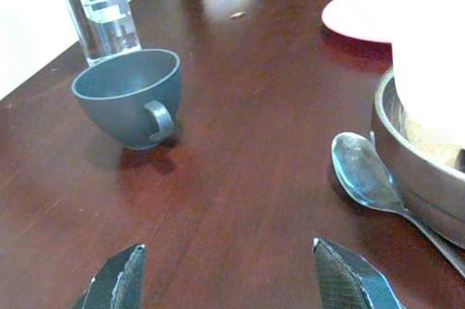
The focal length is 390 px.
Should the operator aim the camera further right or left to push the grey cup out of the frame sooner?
right
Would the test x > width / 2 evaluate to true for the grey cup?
no
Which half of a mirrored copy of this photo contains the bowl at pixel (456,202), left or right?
left
